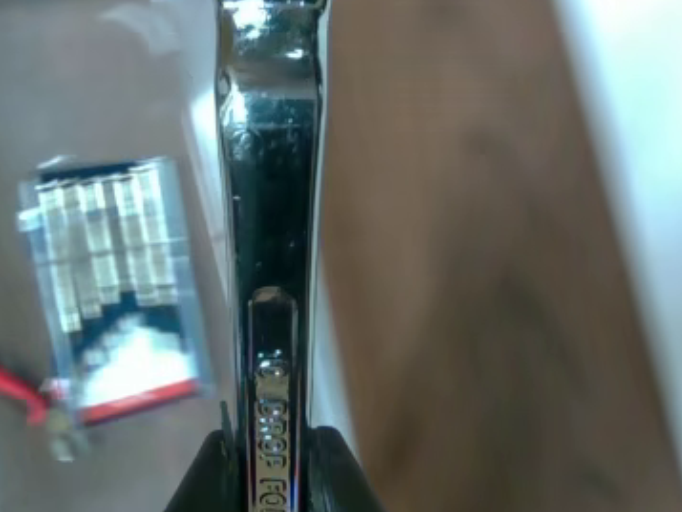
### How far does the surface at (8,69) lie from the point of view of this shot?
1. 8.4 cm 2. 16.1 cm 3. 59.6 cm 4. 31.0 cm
4. 31.0 cm

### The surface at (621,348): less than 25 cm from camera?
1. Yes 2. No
2. No

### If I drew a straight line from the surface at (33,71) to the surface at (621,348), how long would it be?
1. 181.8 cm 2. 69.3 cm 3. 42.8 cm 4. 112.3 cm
3. 42.8 cm

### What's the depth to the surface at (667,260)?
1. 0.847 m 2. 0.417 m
2. 0.417 m

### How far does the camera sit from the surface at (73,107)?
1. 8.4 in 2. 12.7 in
2. 12.7 in

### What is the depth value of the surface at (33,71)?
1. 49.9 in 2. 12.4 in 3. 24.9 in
2. 12.4 in

